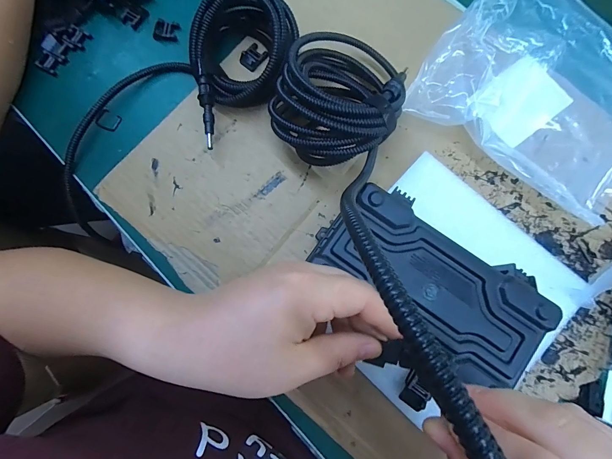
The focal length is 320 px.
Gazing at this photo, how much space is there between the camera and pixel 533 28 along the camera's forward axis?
1.118 ft

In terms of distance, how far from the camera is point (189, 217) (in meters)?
0.329

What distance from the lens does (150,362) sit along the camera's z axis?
0.541ft

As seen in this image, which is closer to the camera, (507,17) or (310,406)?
(310,406)

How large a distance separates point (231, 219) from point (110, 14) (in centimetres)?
27.7

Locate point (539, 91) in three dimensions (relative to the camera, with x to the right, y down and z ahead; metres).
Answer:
(0.243, -0.144, 0.337)

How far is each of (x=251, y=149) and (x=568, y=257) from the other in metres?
0.333

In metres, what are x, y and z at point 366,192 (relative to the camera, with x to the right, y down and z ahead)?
(0.044, -0.027, 0.236)

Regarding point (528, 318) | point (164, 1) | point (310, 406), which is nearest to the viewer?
point (528, 318)

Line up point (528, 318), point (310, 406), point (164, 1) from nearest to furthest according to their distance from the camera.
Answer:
point (528, 318), point (310, 406), point (164, 1)

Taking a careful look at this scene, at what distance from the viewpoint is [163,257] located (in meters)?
0.326

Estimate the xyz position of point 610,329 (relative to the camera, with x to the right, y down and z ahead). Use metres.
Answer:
(0.279, 0.092, 0.296)

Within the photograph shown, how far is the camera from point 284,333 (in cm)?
16.0

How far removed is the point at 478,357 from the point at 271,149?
258 millimetres

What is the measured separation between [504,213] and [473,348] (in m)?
0.168

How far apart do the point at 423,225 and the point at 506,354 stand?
100 millimetres

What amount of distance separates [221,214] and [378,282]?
178 millimetres

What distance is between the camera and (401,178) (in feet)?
1.050

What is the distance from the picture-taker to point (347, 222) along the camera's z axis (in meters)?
0.235

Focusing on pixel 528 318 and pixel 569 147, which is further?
pixel 569 147

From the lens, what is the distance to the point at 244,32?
359 mm

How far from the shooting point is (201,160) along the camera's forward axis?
13.36 inches
